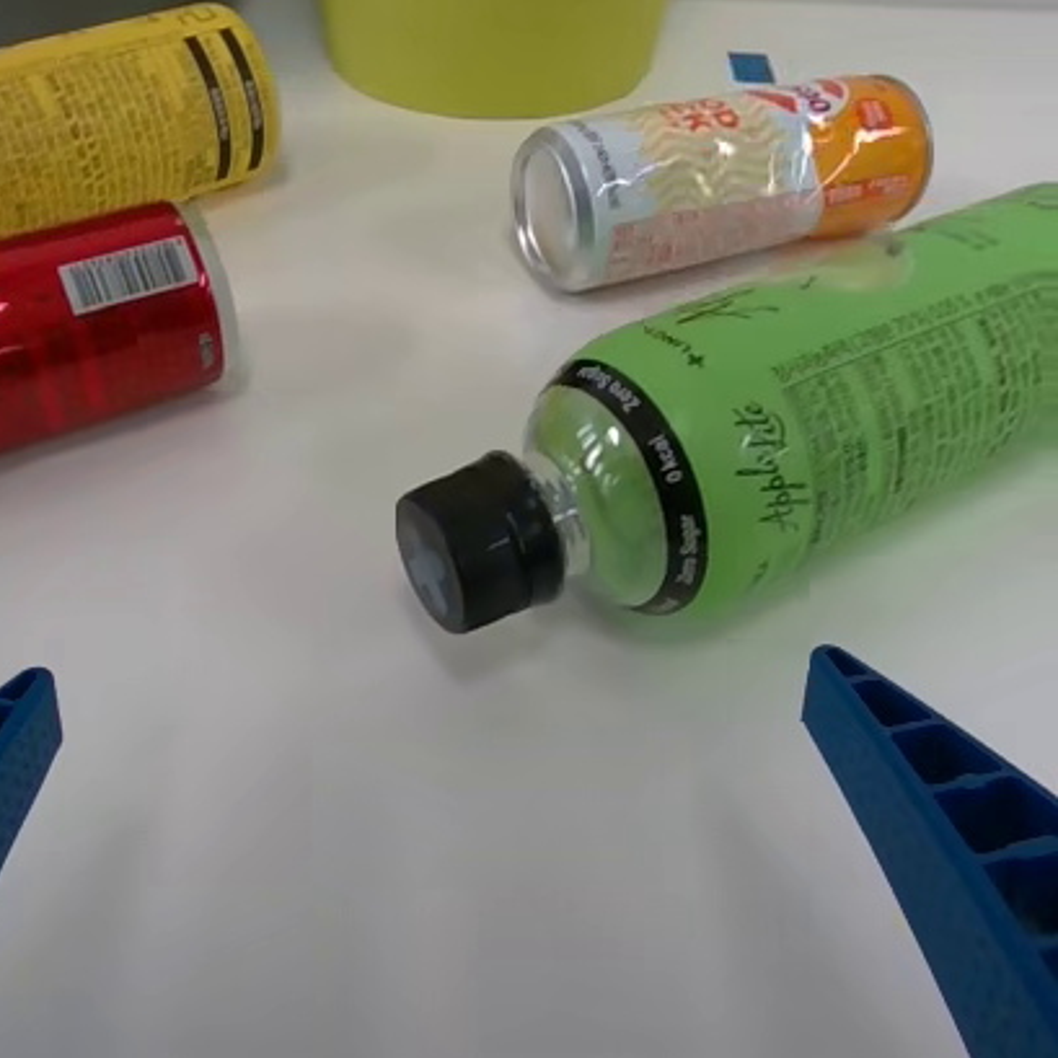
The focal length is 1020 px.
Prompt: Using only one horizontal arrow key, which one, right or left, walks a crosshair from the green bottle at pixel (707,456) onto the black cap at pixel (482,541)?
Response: Left.

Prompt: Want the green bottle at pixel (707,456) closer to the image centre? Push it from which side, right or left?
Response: Right.

